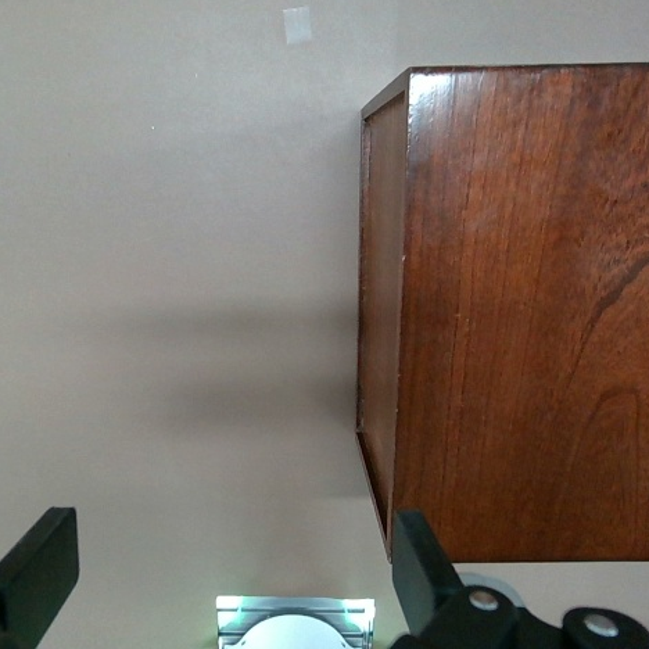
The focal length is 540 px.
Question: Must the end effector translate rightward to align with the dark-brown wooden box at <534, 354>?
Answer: yep

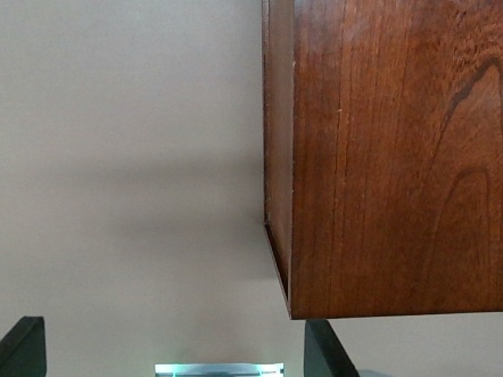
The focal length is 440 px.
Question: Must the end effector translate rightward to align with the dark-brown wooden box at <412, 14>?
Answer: yep

